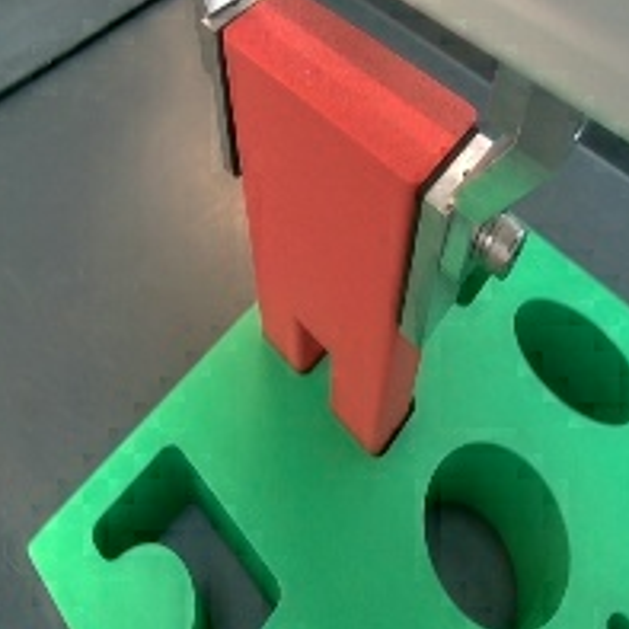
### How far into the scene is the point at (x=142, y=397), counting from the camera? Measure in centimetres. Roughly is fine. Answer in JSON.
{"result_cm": 25}

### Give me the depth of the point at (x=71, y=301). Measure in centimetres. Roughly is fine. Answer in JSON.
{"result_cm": 28}

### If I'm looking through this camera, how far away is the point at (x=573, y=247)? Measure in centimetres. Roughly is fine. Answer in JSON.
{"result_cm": 31}

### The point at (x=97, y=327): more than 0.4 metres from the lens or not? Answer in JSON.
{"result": false}

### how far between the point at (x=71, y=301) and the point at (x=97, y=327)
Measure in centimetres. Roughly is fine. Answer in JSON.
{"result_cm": 2}

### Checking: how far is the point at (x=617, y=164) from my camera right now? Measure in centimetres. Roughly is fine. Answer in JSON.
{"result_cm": 34}

